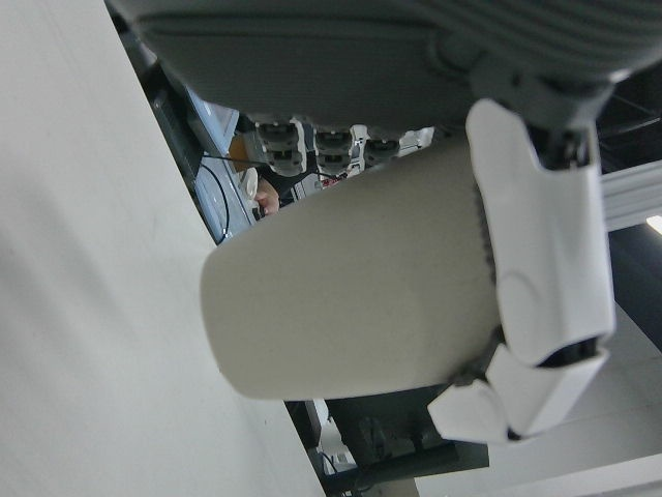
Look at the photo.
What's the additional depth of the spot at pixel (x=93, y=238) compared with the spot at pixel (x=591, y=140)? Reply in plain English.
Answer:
Just about 27.2 cm.
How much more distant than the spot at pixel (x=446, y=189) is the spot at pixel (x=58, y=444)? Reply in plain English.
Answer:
Approximately 15.4 cm.
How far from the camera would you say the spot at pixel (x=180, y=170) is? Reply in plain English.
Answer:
Looks like 62.7 cm.
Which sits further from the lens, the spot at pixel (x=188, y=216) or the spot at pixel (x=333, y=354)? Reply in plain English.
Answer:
It would be the spot at pixel (x=188, y=216).
